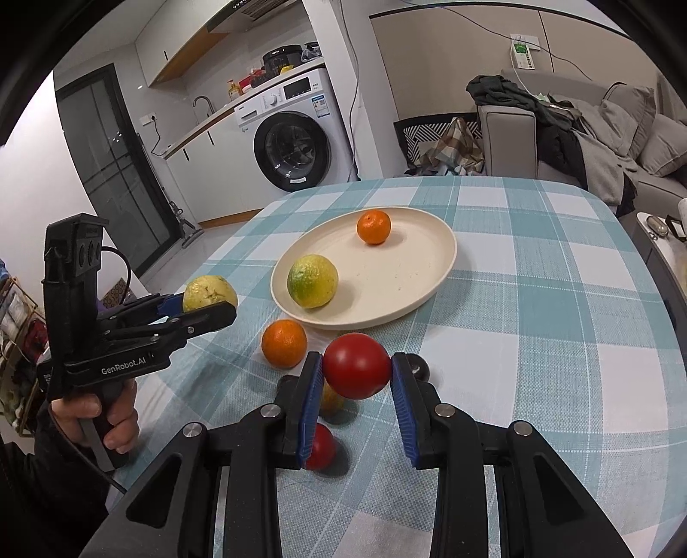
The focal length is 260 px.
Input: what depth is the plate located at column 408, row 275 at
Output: 256 mm.
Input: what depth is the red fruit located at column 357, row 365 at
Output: 108 mm.
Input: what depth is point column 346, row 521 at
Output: 116 mm.
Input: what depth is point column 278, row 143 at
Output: 1265 mm.
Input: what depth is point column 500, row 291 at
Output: 213 mm.
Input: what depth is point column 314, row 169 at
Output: 1219 mm.
